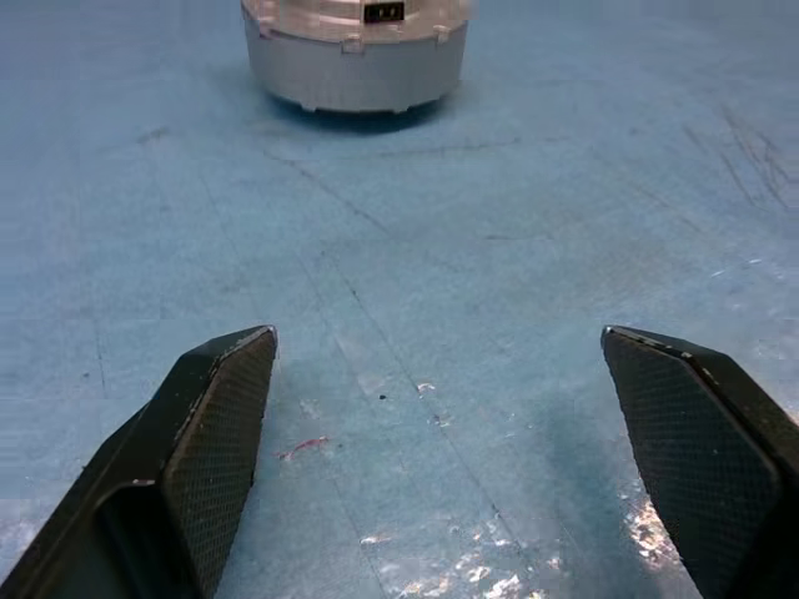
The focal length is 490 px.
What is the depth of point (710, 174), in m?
0.198
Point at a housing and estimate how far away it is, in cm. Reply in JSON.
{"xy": [356, 64], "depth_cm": 17.5}
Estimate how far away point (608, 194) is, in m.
0.184
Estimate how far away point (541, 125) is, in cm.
21.3
